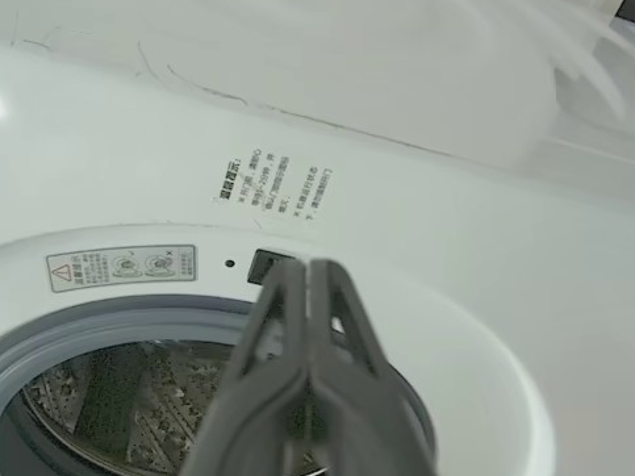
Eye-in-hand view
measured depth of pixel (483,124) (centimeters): 34.4
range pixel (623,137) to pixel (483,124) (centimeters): 12.0
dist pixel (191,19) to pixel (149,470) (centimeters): 46.4
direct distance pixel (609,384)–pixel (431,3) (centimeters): 32.8
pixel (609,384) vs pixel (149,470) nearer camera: pixel (609,384)
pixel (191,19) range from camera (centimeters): 33.8
